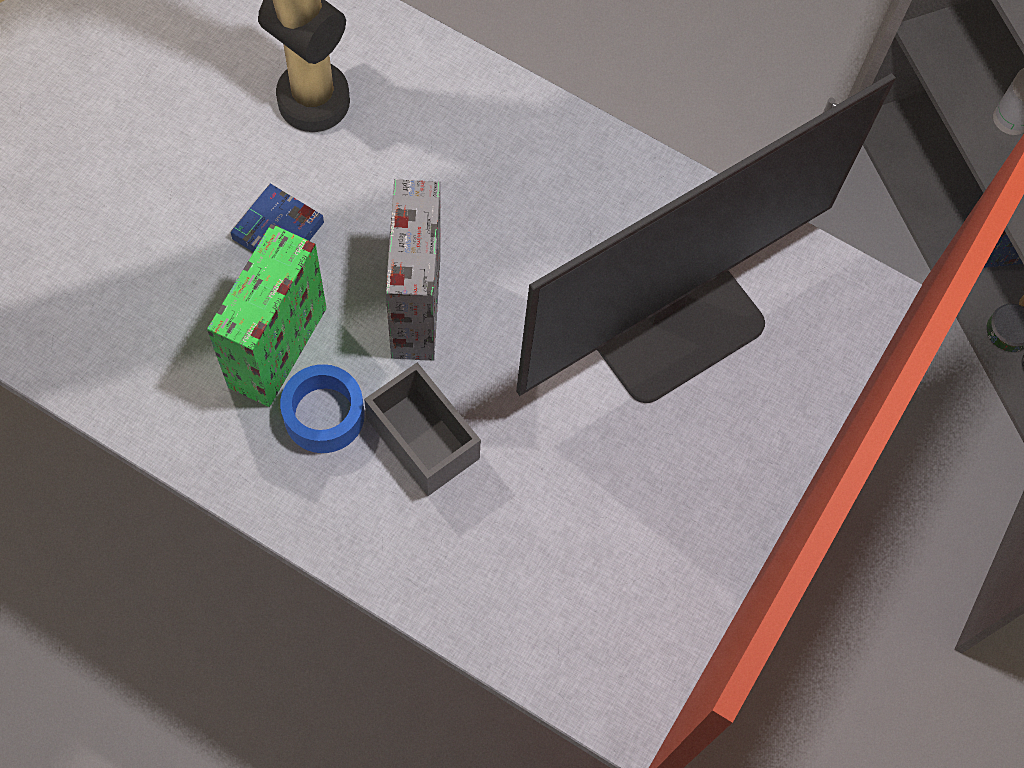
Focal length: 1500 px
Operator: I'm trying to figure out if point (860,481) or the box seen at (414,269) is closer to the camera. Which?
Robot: point (860,481)
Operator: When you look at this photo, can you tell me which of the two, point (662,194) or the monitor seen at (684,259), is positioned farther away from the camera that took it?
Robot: point (662,194)
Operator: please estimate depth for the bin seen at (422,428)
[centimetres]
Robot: approximately 197 cm
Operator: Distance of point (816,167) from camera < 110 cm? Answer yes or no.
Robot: no
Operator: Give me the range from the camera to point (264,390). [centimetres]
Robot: approximately 192 cm
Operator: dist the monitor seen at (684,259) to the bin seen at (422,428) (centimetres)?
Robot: approximately 41 cm
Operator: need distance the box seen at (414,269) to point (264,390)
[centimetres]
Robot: approximately 26 cm
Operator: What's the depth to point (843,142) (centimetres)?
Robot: approximately 183 cm
